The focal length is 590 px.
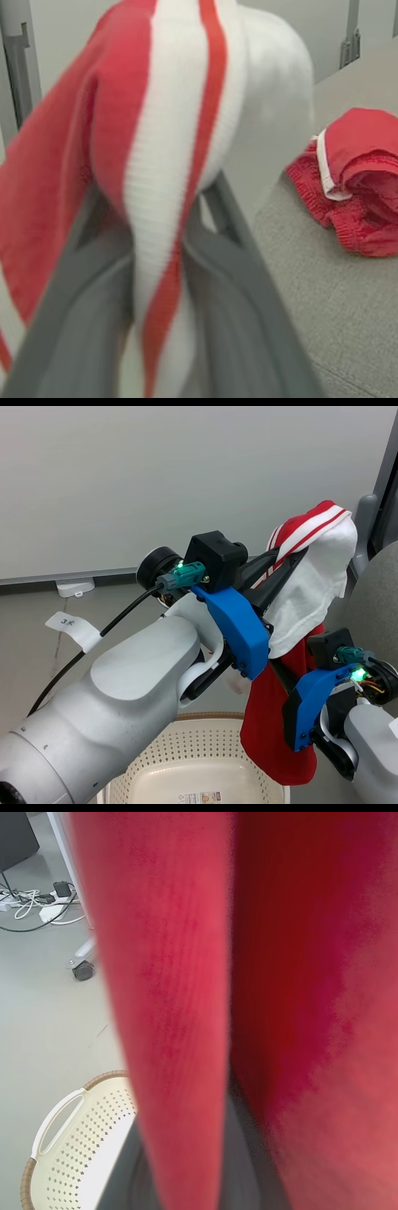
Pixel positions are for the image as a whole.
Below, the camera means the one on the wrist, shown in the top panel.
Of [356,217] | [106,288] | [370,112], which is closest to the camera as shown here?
[106,288]

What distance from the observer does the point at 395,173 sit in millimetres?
479

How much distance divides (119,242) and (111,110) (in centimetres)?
2.0

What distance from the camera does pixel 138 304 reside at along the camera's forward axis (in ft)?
0.266

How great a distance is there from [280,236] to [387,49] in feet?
2.102

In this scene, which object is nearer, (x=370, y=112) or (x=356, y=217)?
(x=356, y=217)

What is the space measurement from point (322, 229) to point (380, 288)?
0.083m

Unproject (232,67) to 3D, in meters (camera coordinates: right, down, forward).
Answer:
(0.006, -0.021, 0.093)

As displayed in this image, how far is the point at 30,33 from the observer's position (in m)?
0.738

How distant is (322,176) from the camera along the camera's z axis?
0.542 m

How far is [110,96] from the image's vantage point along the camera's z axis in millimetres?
87

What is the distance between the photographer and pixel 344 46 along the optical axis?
1.576m

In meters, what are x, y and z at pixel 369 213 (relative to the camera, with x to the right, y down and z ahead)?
(0.151, 0.012, 0.527)

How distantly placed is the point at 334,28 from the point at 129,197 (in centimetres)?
151.5

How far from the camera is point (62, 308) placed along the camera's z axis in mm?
72

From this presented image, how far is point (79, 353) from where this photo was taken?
6.9 centimetres

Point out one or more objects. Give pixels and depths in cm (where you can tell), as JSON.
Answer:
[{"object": "crumpled garment", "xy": [375, 183], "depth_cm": 49.9}, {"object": "band", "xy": [150, 88]}]

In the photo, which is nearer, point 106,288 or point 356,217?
point 106,288
